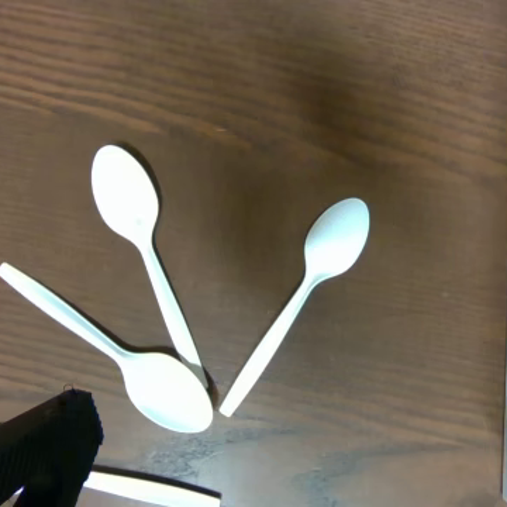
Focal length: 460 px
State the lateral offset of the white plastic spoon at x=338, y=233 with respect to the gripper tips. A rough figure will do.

Right by 2 centimeters.

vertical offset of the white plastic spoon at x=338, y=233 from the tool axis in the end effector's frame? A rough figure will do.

Down by 5 centimeters.

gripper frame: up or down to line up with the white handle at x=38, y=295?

Down.

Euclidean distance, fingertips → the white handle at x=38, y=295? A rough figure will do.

Approximately 26 centimeters.

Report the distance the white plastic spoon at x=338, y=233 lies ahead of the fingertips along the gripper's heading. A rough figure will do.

Approximately 22 centimeters.

